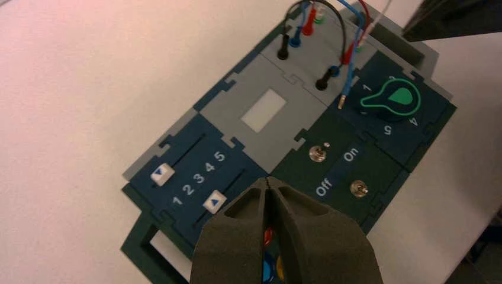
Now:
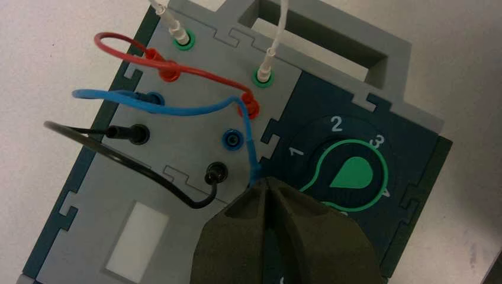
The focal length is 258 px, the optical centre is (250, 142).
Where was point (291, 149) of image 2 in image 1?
[364, 85]
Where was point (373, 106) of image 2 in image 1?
[414, 77]
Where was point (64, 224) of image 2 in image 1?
[226, 88]
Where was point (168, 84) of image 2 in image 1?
[305, 36]
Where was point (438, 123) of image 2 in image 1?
[449, 96]
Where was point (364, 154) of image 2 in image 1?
[409, 88]
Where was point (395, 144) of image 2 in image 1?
[423, 99]
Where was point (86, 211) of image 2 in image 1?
[241, 85]
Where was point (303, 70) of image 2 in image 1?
[378, 50]
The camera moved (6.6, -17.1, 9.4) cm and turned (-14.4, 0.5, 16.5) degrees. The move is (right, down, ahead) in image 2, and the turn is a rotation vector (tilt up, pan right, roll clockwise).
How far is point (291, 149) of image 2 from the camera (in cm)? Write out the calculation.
Match in image 1: (364, 85)
Lens distortion: small
With the camera's turn undone = (364, 85) rotated by (14.4, -0.5, -16.5) degrees = (341, -22)
Shift in y = -22 - 149 = -171 px
Pixels from centre = -22 - 142 = -164 px
Depth = (focal length * move down - pixels from centre * move ahead) / shift = (258 * (-17.1) - (-164) * 9.4) / (-171) = (-4411.8 - (-1541.6)) / (-171) = -2870.2 / (-171) = 16.8 cm
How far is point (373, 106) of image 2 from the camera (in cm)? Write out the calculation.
Match in image 1: (414, 77)
Lens distortion: small
With the camera's turn undone = (414, 77) rotated by (14.4, -0.5, -16.5) degrees = (394, -49)
Shift in y = -49 - 106 = -155 px
Pixels from centre = -49 - 142 = -191 px
Depth = (focal length * move down - pixels from centre * move ahead) / shift = (258 * (-17.1) - (-191) * 9.4) / (-155) = (-4411.8 - (-1795.4)) / (-155) = -2616.4 / (-155) = 16.9 cm
